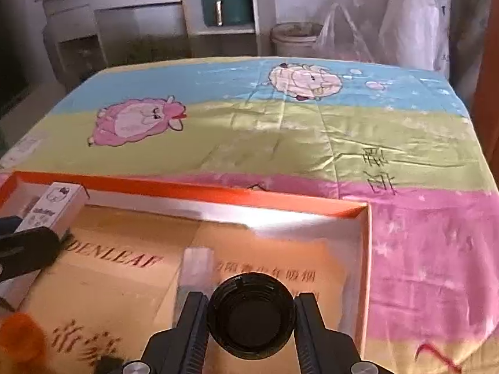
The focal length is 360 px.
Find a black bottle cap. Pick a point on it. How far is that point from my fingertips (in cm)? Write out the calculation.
Where the fingertips would meet: pixel (256, 309), depth ≈ 12.9 cm
Black bottle cap: pixel (252, 311), depth ≈ 12.0 cm
Ahead = object depth − fingertip depth = 12.0 − 12.9 = -0.9 cm
Right of the fingertips ≈ -0.2 cm
Down from the fingertips ≈ -0.2 cm
Distance = √(ahead² + right² + down²) = √((-0.9)² + (-0.2)² + (-0.2)²) = 0.9 cm
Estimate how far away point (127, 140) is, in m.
0.35
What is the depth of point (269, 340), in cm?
11.6
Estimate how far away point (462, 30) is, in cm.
110.4
